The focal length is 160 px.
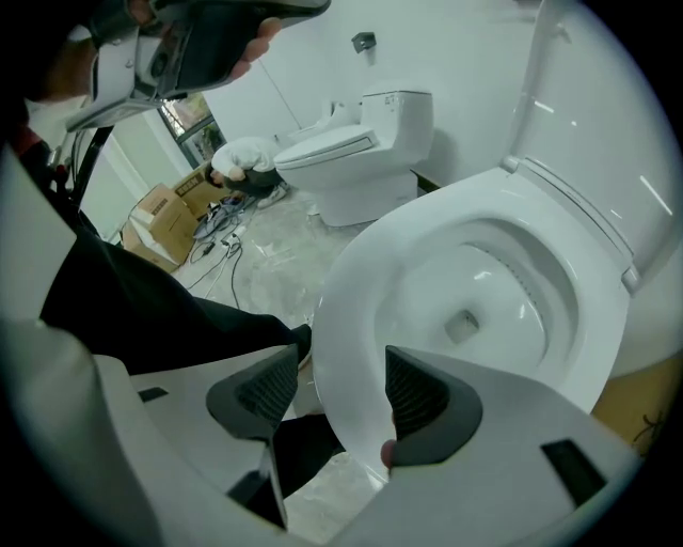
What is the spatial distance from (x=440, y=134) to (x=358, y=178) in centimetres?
51.7

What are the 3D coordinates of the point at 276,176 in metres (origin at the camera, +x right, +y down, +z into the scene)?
(-0.487, -0.684, 1.044)

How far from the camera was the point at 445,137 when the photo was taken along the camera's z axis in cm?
57.2

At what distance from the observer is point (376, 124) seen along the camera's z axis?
0.58 metres

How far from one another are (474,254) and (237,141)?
5.146 ft

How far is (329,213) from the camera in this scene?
80.7 centimetres

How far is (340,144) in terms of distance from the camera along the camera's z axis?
1.609ft

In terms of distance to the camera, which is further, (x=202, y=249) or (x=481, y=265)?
(x=202, y=249)

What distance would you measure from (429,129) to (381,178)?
0.30 m

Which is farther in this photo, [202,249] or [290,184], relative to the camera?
[202,249]

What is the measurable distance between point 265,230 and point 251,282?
1.328 ft

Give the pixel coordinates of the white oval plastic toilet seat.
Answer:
(347,288)

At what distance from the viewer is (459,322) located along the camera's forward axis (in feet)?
1.16

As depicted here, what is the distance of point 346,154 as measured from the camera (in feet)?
1.70

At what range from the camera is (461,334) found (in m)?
0.34

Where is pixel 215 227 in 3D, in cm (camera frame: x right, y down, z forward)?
(-108.8, -36.2, 113.5)

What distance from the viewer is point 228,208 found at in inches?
44.93
